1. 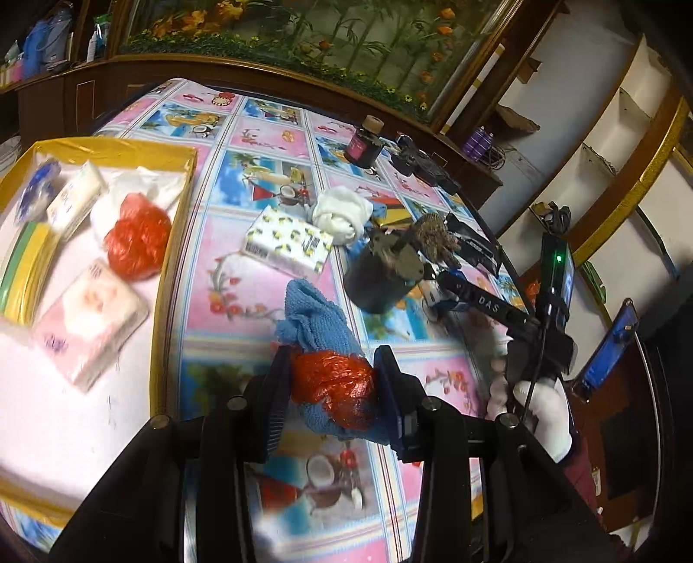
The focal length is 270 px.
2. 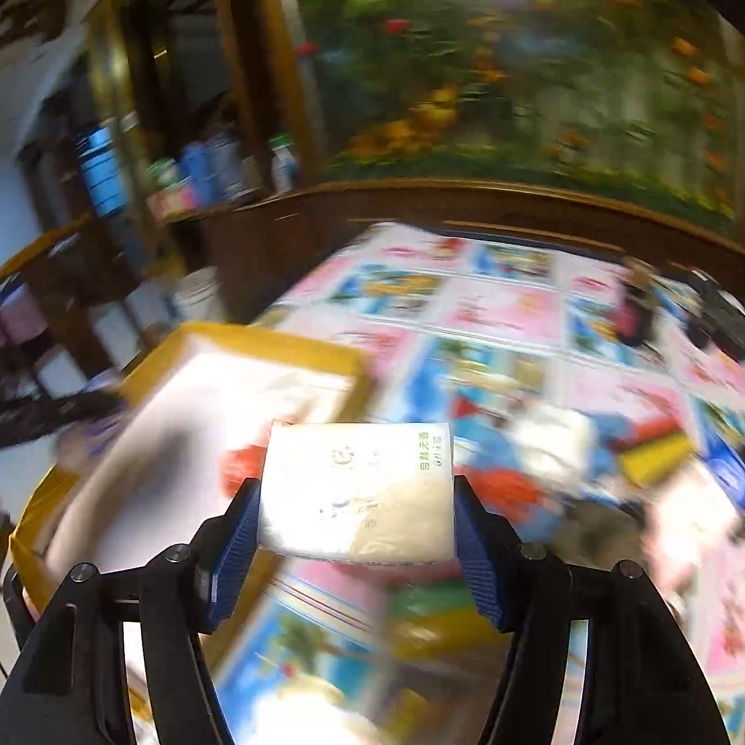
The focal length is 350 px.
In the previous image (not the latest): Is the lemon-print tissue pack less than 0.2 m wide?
yes

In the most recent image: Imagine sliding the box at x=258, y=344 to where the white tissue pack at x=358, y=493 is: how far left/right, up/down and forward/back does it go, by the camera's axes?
right: 0.101 m, down: 0.081 m and back: 0.244 m

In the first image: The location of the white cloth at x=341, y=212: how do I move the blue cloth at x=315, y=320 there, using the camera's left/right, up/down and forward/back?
right: 0.015 m, up: 0.083 m and forward: 0.133 m

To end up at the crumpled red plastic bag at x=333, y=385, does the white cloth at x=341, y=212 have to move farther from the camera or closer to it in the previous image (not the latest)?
closer

